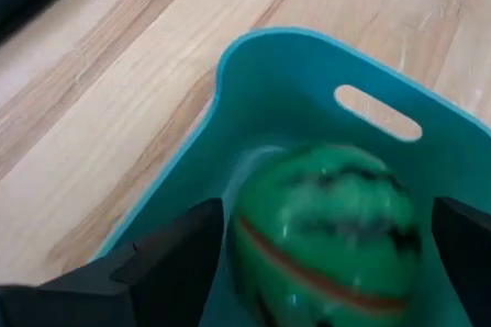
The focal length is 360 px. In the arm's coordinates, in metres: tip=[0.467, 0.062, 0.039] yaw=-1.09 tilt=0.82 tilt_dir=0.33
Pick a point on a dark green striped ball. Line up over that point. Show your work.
Dark green striped ball: at (323, 239)
Spot straight below the gripper: (327, 211)
Offset right in the image ≈ -0.005 m
Offset up in the image ≈ -0.011 m
Image right, in the arm's axes = (cos(yaw), sin(yaw)) = (cos(-1.09), sin(-1.09)) = (0.462, -0.887)
Image up, in the arm's axes = (-sin(yaw), cos(yaw)) = (0.887, 0.462)
Move = offset right · image right + offset up · image up = -0.005 · (0.462, -0.887) + (-0.011) · (0.887, 0.462) = (-0.012, -0.001) m
Goal = tip + move = (0.467, 0.062) + (-0.012, -0.001) = (0.455, 0.061) m
Distance to move = √((-0.012)² + (-0.001)²) = 0.012 m
Lined up already (within 0.02 m)? 0.012 < 0.02, so yes
